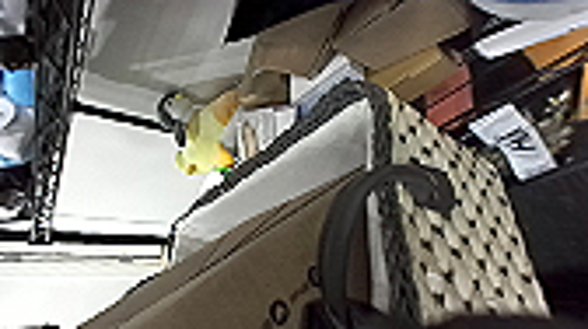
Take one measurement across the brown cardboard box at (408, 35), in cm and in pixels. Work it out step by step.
Actual size ≈ 13.7 cm
Endpoints: (337, 35), (449, 35)
Size in pixels = 449 - 337 = 112 px
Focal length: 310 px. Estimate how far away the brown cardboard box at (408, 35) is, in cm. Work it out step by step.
Depth = focal length × actual size / size in pixels = 310 × 13.7 / 112 = 37.9 cm
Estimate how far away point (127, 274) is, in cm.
276.9
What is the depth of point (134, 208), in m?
1.525
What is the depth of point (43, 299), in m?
2.390
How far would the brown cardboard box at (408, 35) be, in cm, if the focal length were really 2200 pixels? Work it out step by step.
Depth = focal length × actual size / size in pixels = 2200 × 13.7 / 112 = 269.1 cm
